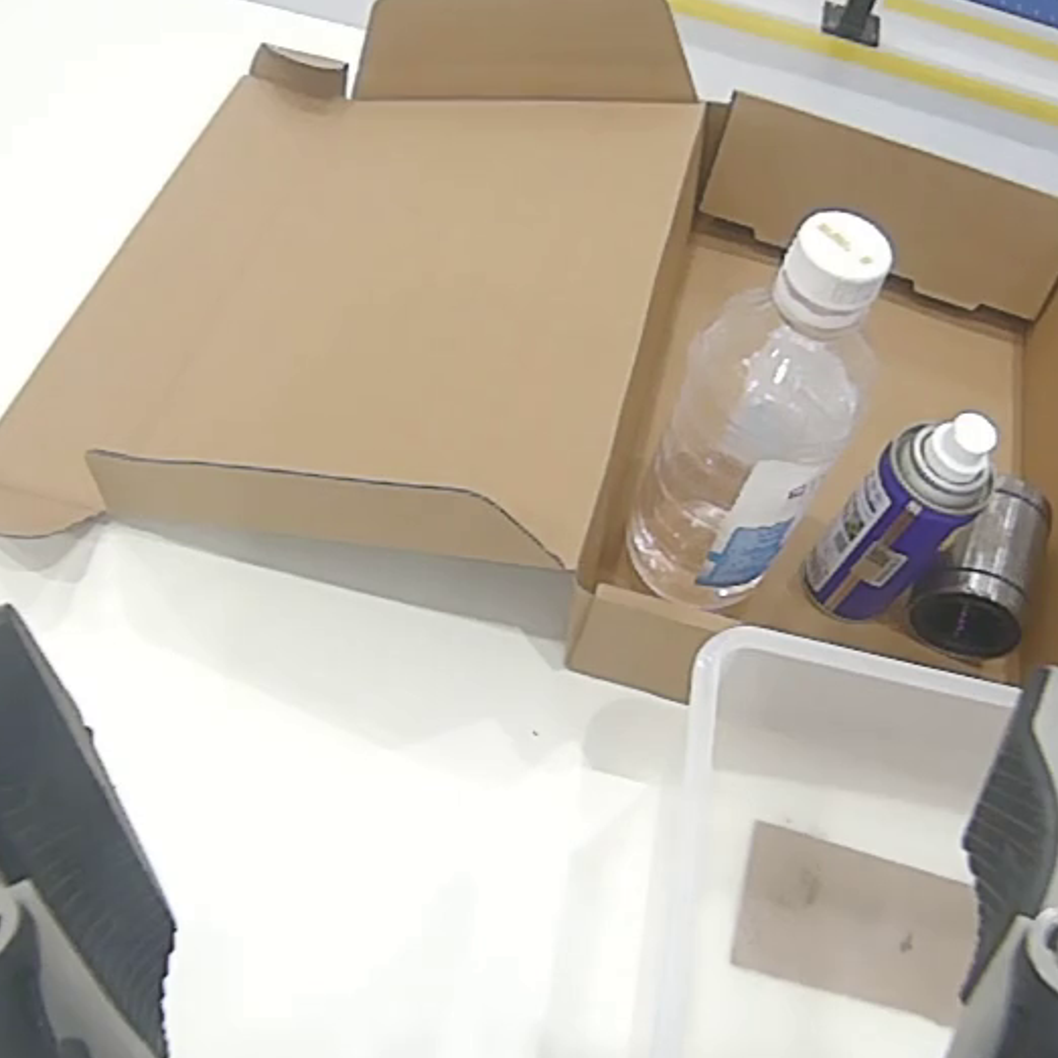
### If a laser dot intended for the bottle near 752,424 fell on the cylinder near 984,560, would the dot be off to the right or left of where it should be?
right

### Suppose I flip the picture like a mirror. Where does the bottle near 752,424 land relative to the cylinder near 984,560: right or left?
right

